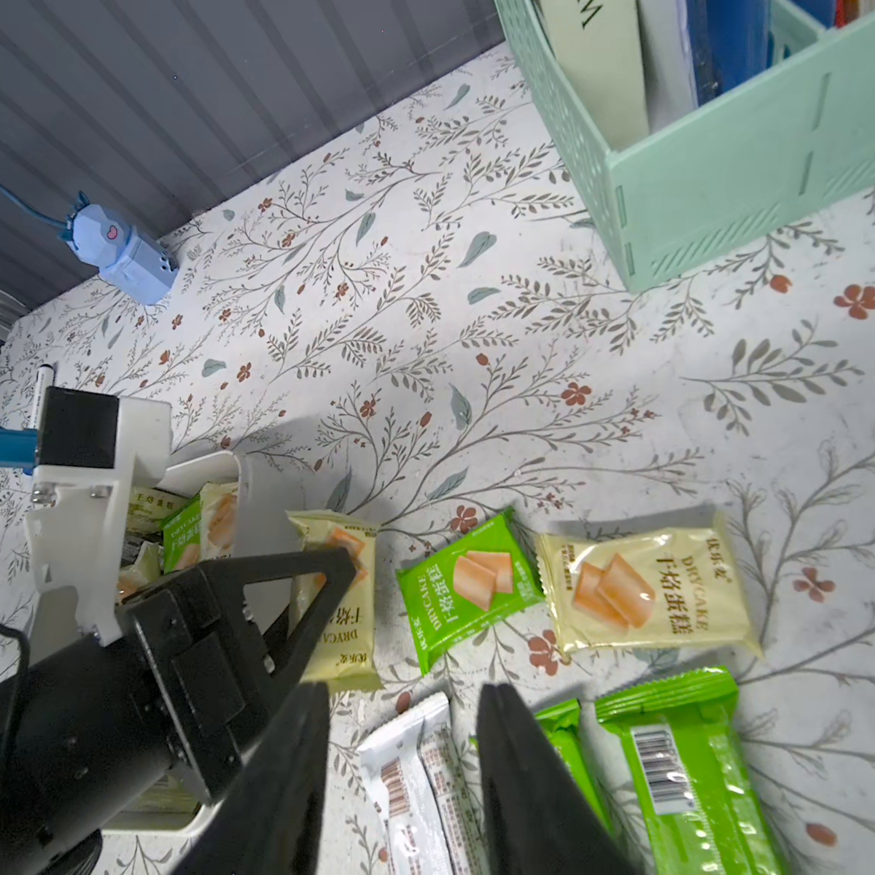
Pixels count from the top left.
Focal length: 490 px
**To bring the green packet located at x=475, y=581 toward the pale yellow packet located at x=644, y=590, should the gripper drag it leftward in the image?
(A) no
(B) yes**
(A)

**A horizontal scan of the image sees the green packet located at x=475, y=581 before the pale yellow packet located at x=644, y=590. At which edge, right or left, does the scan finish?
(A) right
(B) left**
(A)

